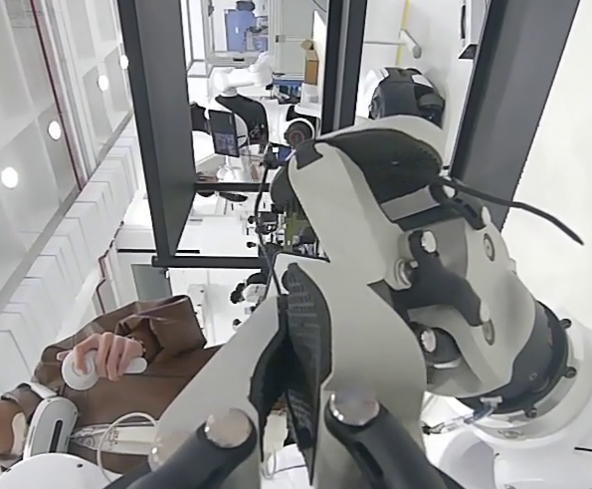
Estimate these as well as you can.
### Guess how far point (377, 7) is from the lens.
Roughly 297.8 cm from the viewpoint.

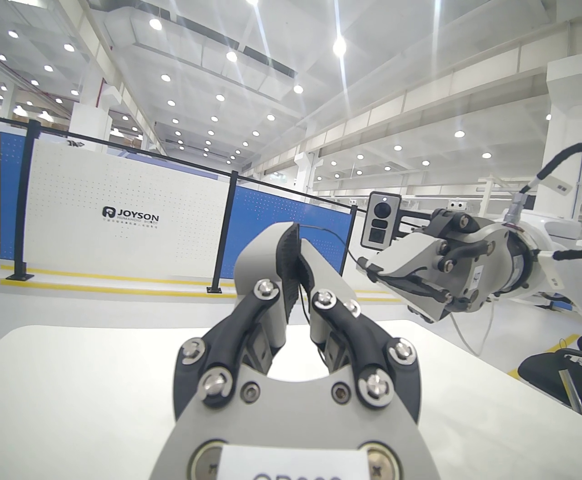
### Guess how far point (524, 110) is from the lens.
Roughly 331.7 cm from the viewpoint.

